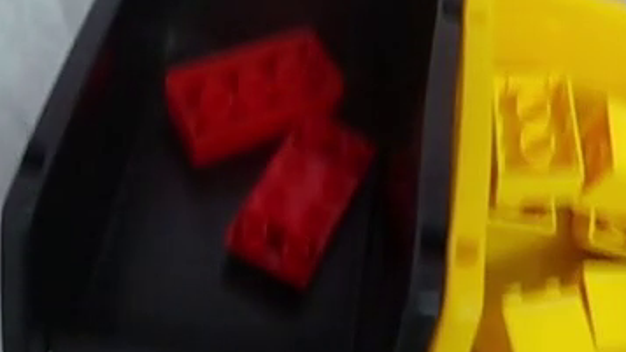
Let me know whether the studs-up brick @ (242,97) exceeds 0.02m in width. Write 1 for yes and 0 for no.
1

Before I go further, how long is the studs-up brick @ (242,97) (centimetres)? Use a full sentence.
The real-world length of the studs-up brick @ (242,97) comes to approximately 6.7cm.

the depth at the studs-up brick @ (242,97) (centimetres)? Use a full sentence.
The studs-up brick @ (242,97) lies at roughly 27.9cm from the camera.

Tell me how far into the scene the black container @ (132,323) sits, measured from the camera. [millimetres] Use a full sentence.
From where the picture was taken, the black container @ (132,323) is about 243mm away.

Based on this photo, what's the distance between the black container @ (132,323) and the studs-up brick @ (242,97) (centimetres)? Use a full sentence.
The 3D distance between the black container @ (132,323) and the studs-up brick @ (242,97) comes to 9.5cm.

